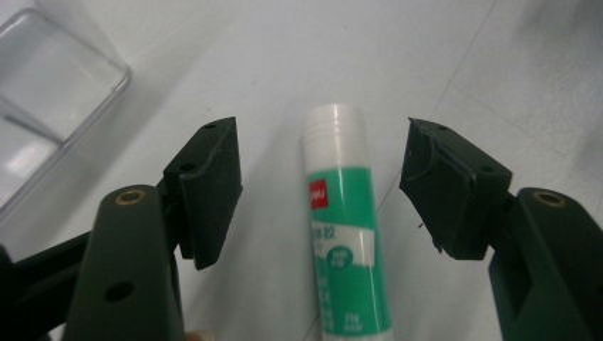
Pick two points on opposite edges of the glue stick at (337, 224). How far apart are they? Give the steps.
Actual size ≈ 2.4 cm
Opposite edges: (311, 228), (376, 220)
Apparent size = √((376 - 311)² + (228 - 220)²) = 65 px
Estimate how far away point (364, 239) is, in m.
0.106
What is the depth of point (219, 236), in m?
0.091
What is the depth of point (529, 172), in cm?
15.0
